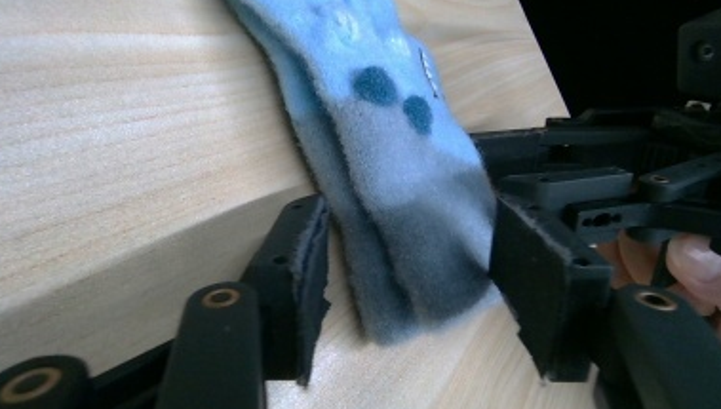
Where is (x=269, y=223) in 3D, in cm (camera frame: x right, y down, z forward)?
(-2.3, 0.5, 10.5)

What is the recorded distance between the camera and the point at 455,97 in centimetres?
20.5

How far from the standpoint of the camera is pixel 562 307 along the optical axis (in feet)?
0.224

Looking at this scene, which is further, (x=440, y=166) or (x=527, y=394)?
(x=527, y=394)

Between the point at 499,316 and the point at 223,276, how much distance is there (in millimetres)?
124

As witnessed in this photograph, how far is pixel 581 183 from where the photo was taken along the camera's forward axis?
0.349 feet

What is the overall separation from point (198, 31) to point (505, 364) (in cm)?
15.9

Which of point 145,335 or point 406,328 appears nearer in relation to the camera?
point 145,335

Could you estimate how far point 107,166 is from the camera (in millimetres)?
82

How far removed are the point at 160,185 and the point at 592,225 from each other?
0.110 meters

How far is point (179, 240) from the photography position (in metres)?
0.088

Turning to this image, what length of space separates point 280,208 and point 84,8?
60 millimetres

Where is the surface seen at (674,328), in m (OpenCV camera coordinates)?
(0.044, 0.017, 0.056)

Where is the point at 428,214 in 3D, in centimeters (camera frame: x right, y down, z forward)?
(2.0, 0.3, 11.9)

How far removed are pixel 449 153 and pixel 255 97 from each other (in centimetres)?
6.1

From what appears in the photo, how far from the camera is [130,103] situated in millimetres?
89

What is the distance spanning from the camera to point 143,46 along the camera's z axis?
95mm

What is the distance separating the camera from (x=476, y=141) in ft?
0.526

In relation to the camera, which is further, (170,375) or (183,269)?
(183,269)

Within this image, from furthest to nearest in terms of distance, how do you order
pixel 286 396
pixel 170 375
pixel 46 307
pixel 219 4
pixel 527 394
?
pixel 527 394 > pixel 219 4 > pixel 286 396 > pixel 46 307 > pixel 170 375

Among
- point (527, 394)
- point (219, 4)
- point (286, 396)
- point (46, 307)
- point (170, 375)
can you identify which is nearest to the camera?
point (170, 375)

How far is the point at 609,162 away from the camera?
0.573ft

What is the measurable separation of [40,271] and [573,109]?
0.483 meters
